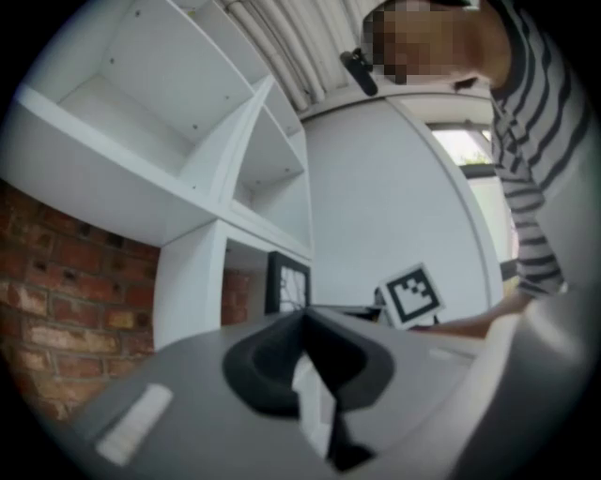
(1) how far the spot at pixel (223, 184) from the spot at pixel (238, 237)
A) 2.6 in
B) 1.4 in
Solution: A
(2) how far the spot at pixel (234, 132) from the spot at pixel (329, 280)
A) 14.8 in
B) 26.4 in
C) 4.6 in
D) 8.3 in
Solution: B
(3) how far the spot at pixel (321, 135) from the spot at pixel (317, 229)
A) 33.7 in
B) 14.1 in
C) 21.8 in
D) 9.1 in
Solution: A
